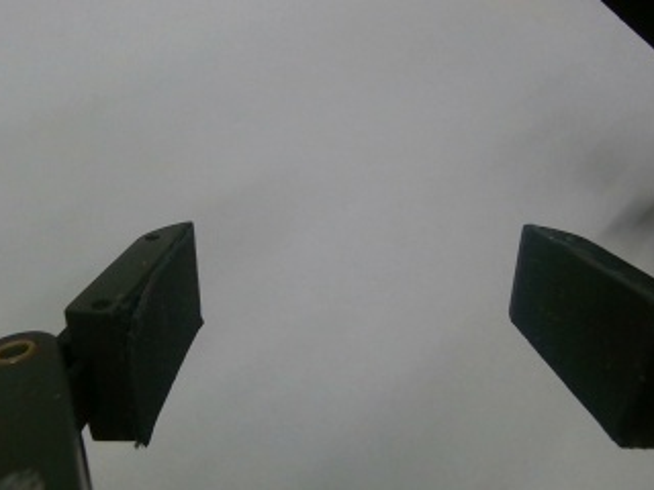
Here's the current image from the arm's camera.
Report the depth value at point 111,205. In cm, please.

20.8 cm

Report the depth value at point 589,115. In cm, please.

36.2 cm

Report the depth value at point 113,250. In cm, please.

20.0 cm

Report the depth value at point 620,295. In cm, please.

7.8 cm

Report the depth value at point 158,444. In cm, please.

17.6 cm

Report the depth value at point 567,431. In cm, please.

23.8 cm

